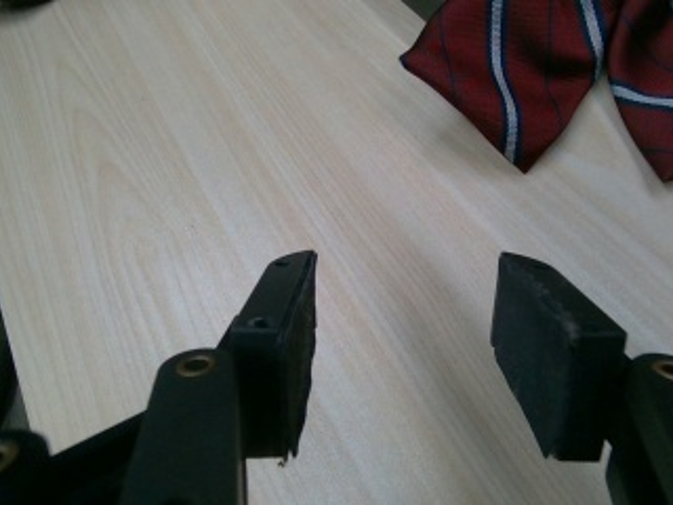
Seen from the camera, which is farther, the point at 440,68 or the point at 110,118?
the point at 110,118

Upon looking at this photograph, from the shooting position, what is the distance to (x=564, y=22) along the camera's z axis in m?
0.156

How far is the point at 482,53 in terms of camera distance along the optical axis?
157mm

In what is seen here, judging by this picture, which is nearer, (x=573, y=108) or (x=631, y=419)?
(x=631, y=419)

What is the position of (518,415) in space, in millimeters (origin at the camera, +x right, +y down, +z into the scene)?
(56, 51, 138)

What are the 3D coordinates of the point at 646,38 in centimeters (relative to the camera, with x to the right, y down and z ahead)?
(11.3, -7.8, 15.9)

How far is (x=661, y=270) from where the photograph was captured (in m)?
0.141

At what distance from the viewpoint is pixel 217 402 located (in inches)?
2.44

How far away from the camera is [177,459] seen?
0.175ft

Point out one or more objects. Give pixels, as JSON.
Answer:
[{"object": "striped tie", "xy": [610, 72]}]

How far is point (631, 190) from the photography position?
15.1cm

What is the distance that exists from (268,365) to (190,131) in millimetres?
170

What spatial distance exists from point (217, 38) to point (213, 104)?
0.039 metres

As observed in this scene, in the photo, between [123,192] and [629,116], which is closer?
[629,116]

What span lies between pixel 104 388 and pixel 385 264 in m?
0.120

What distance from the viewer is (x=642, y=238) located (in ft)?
0.477

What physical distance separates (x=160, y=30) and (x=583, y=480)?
0.270 m

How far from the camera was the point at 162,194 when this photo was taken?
206 mm
